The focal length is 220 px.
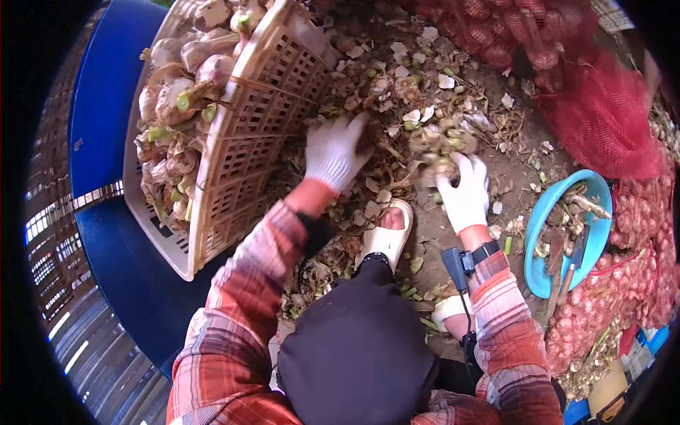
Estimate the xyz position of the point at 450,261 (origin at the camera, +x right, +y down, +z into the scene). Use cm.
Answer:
(14.1, 7.1, 31.0)

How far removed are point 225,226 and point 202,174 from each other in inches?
7.66

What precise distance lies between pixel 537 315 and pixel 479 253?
2.115 feet

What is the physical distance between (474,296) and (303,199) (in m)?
0.305

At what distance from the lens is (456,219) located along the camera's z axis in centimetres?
35.2

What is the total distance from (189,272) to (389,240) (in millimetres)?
417

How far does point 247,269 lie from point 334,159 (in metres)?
0.207

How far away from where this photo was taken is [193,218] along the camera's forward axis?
267 mm

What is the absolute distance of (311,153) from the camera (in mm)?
345

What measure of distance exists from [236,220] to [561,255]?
84.4 cm

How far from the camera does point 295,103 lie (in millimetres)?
366

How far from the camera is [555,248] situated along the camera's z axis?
405 millimetres

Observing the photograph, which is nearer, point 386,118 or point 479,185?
point 479,185

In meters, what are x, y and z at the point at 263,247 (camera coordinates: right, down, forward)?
(-0.128, 0.044, 0.275)

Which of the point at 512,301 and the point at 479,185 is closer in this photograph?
the point at 512,301

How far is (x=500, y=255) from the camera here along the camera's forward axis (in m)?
0.281

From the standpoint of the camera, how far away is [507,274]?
0.270 metres

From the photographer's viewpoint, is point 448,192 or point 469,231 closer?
point 469,231

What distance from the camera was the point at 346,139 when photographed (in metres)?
0.335

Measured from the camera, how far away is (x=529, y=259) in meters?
0.372

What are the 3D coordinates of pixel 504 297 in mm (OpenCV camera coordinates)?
(217, 122, 254)
